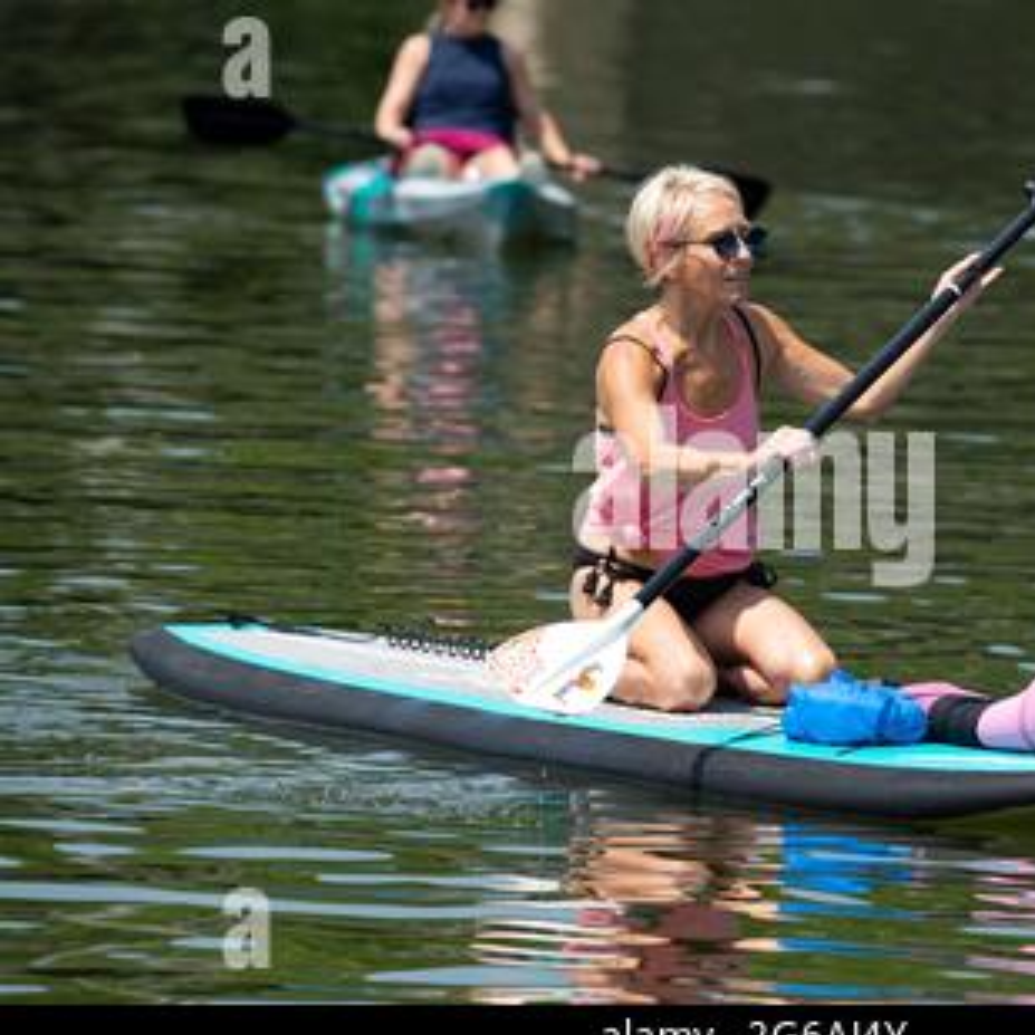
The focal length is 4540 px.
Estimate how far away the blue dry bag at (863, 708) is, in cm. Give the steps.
Edges: (781, 715), (927, 715)
True span ≈ 37.4 cm
Span in the image = 927 - 781 = 146 px
Depth = focal length · true span / span in the image = 4540 · 37.4 / 146 = 1163.0 cm
